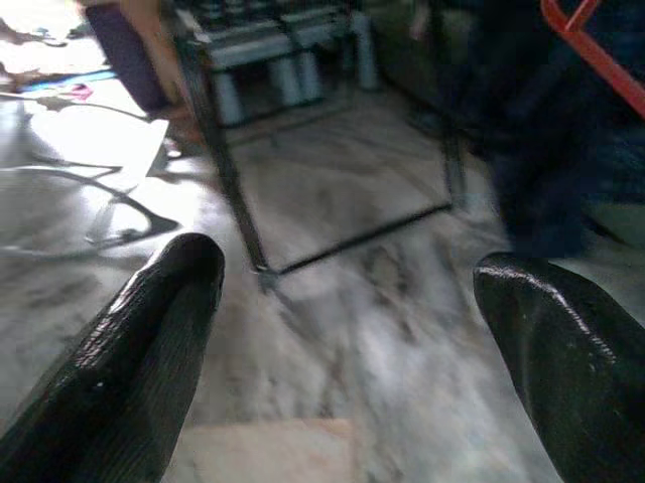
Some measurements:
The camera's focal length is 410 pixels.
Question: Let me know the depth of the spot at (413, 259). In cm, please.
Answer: 101.5 centimetres

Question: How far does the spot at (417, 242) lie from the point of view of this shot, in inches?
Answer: 41.4 inches

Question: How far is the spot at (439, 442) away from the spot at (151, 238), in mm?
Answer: 866 millimetres

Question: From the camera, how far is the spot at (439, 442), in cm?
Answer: 72.9 centimetres

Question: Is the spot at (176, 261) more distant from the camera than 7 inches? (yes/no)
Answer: no

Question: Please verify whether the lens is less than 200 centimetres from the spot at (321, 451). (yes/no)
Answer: yes

